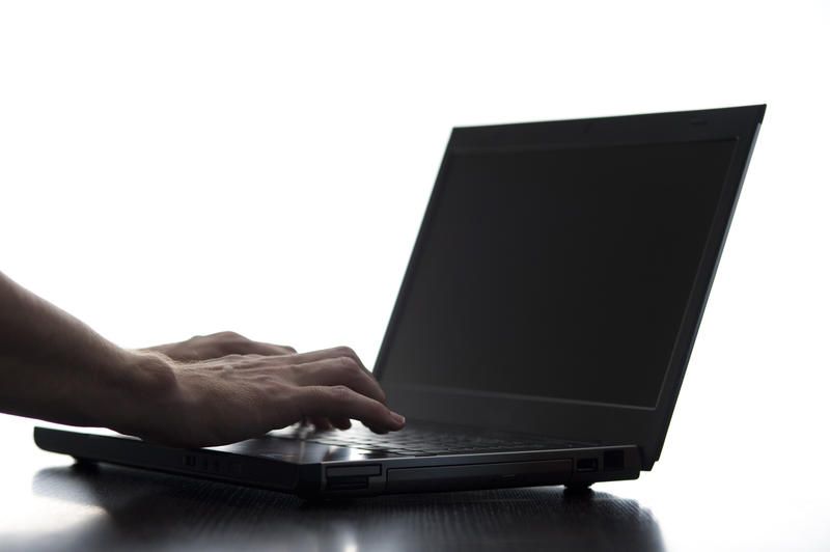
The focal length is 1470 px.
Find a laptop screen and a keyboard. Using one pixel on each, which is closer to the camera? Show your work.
Laptop screen: pixel (557, 271), depth ≈ 87.5 cm
Keyboard: pixel (433, 439), depth ≈ 75.8 cm
Depths: 75.8 < 87.5
Closer: keyboard
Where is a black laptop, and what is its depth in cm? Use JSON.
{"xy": [522, 319], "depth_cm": 87.9}
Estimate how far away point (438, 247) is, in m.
0.956
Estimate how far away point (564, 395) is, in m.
0.830
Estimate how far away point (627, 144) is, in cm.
88.7
